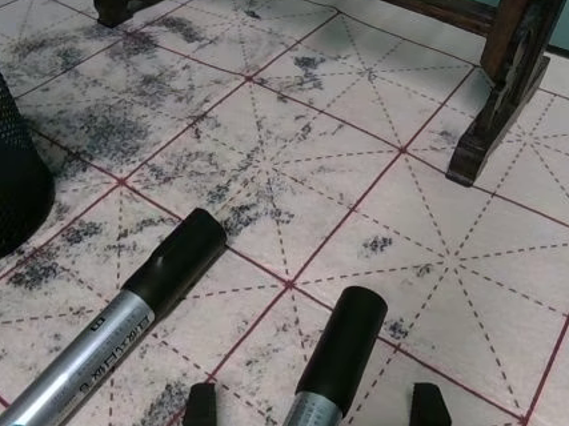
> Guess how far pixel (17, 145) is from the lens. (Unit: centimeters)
About 22.1 cm.
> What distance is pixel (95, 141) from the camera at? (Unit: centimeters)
About 27.7 cm.
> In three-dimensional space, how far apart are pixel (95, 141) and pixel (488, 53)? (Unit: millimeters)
About 202 mm.
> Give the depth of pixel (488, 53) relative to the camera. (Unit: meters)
About 0.254 m.
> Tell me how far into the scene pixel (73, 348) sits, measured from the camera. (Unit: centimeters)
About 18.2 cm.
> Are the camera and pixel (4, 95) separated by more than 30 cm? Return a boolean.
False
